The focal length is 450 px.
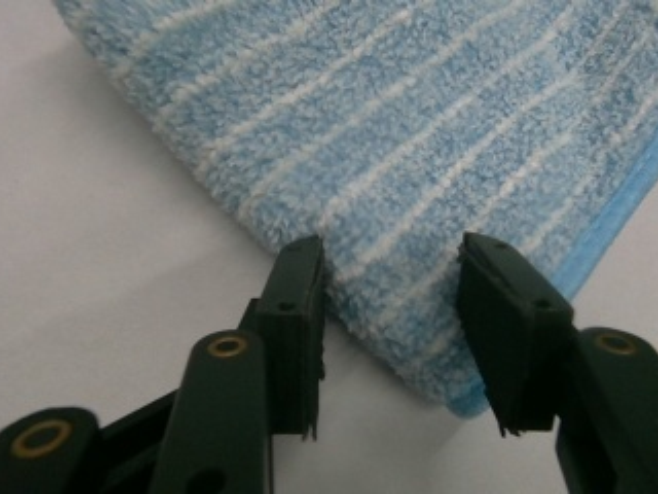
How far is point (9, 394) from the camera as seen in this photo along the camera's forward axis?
0.110m

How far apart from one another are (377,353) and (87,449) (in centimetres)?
6.5

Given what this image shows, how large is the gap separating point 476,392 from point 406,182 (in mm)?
63

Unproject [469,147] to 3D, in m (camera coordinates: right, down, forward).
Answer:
(0.046, -0.032, 0.143)

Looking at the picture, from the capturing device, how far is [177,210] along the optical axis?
0.441ft

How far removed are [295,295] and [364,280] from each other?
3.0 cm

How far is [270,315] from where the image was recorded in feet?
0.231

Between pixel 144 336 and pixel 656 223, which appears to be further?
pixel 656 223

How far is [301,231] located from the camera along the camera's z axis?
10.5cm

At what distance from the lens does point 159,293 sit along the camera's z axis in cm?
12.5

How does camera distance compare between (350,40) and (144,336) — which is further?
(350,40)

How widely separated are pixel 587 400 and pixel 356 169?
88mm

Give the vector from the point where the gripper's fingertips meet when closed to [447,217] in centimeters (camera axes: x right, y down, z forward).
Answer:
(2.0, -1.5, 1.6)

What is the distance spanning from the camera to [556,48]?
0.169 metres

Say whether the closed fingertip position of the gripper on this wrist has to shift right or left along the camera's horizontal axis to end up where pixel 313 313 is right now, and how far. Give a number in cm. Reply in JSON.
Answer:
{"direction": "left", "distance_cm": 1.7}

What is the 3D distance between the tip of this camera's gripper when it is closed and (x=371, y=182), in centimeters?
3.2

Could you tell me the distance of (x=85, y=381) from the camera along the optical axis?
0.114 meters

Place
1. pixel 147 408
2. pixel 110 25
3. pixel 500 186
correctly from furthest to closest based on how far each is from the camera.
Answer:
pixel 500 186 → pixel 110 25 → pixel 147 408

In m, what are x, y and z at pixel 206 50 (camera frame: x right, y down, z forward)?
(-0.035, -0.057, 0.130)

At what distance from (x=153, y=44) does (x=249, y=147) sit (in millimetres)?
38

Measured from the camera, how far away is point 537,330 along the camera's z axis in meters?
0.066

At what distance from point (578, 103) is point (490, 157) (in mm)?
50

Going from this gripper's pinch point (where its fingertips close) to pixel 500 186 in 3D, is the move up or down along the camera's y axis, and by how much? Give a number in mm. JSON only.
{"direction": "up", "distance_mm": 26}

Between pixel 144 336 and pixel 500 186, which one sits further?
pixel 500 186

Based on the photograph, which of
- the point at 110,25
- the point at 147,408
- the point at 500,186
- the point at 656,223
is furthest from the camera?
the point at 656,223

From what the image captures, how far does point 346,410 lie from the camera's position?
4.73 inches

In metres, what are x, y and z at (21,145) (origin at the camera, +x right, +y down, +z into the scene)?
(-0.090, -0.030, 0.133)
